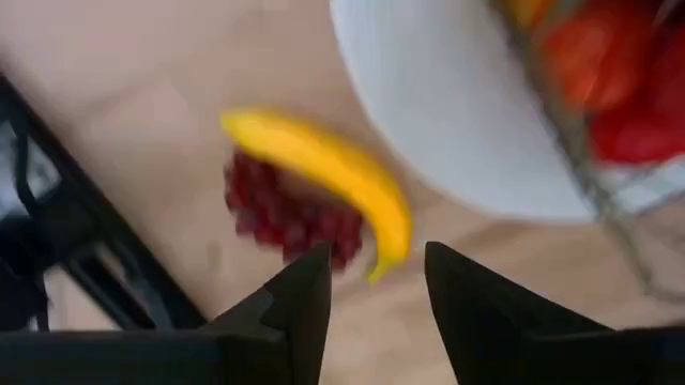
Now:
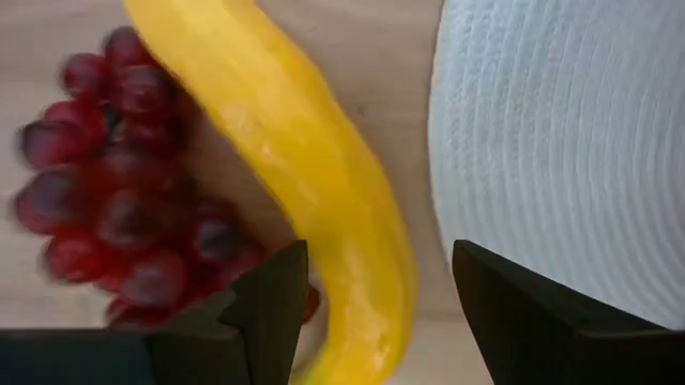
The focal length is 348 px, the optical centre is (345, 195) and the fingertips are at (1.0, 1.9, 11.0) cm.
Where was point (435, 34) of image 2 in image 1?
[352, 87]
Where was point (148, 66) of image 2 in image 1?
[253, 161]
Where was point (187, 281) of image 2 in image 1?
[305, 230]
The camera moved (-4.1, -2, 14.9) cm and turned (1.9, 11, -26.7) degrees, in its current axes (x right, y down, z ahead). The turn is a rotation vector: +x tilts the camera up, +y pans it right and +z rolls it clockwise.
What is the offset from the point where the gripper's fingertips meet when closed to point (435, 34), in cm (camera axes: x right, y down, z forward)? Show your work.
Match in image 1: (352, 87)
Lens distortion: small
Without the rotation = (352, 87) rotated by (-1.9, -11, 26.7) degrees = (332, 98)
Parallax in x = 332 - 435 = -103 px
Pixels from centre = 332 - 345 = -13 px
Depth = (focal length × move right - pixels from centre × move ahead) / parallax = (348 × (-4.1) - (-13) × 14.9) / (-103) = (-1426.8 - (-193.7)) / (-103) = -1233.1 / (-103) = 12.0 cm
Right of the camera = (x - centre x) × depth / focal length = (435 - 345) × 12.0 / 348 = 3.1 cm
Down from the camera = (y - centre y) × depth / focal length = (34 - 195) × 12.0 / 348 = -5.6 cm
Offset = (right, down, depth) - fingertips = (3.1, -5.6, 12.0) - (1.0, 1.9, 11.0) = (2.1, -7.5, 1.0) cm
If I closed now, would that point be between the fingertips? no
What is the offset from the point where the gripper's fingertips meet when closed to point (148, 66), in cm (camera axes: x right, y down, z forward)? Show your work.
Match in image 1: (253, 161)
Lens distortion: small
Without the rotation = (253, 161) rotated by (-1.9, -11, 26.7) degrees = (205, 114)
Parallax in x = 205 - 148 = 57 px
Pixels from centre = 205 - 345 = -140 px
Depth = (focal length × move right - pixels from centre × move ahead) / parallax = (348 × (-4.1) - (-140) × 14.9) / 57 = (-1426.8 - (-2086)) / 57 = 659.2 / 57 = 11.6 cm
Right of the camera ≈ -6.7 cm
Down from the camera ≈ -4.4 cm
Offset = (right, down, depth) - fingertips = (-6.7, -4.4, 11.6) - (1.0, 1.9, 11.0) = (-7.7, -6.3, 0.6) cm
If I closed now, would that point be between the fingertips? no
